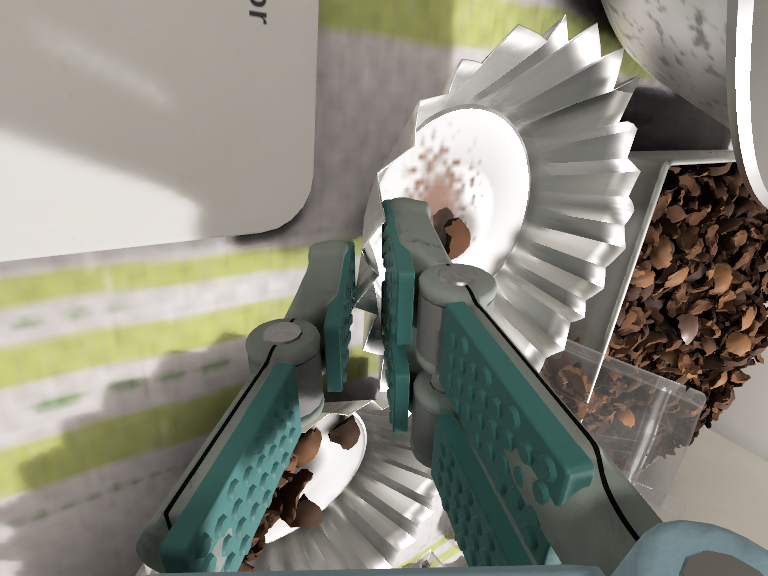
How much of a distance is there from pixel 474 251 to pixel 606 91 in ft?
0.25

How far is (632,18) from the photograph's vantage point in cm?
21.5

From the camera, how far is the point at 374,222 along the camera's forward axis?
0.13 m

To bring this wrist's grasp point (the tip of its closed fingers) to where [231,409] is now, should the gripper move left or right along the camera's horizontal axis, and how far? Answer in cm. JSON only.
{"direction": "left", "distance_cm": 2.1}

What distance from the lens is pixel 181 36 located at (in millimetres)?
127

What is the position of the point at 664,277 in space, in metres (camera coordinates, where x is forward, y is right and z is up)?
(0.310, 0.186, 0.007)

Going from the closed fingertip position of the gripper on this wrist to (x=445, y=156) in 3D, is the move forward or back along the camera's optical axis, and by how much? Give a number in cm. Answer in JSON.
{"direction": "forward", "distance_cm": 3.9}

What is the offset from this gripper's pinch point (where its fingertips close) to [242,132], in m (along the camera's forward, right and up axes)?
(0.016, -0.040, 0.050)

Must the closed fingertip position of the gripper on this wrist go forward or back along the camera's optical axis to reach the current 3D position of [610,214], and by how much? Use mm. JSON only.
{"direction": "forward", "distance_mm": 65}

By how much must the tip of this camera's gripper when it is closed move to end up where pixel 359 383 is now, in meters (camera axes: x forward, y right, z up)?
(0.120, -0.009, -0.050)

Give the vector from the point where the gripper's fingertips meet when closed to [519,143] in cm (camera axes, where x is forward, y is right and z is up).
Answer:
(5.8, 5.9, 6.0)

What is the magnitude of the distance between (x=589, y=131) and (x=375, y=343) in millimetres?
115

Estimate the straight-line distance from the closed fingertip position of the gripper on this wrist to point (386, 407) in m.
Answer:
0.09

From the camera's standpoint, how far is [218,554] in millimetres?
63

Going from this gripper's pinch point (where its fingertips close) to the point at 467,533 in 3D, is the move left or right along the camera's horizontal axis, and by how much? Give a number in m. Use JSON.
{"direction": "right", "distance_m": 0.019}

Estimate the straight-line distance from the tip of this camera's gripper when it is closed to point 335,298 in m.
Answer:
0.02

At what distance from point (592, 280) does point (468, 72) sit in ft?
0.40

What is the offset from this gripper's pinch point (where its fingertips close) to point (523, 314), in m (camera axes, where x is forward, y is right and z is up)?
(0.080, 0.067, -0.010)

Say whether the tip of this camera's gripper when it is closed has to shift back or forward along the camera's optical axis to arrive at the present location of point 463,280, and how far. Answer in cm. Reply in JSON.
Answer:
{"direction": "back", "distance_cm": 4.4}

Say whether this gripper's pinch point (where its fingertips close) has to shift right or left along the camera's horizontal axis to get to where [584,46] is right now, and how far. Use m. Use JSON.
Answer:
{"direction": "right", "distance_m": 0.065}
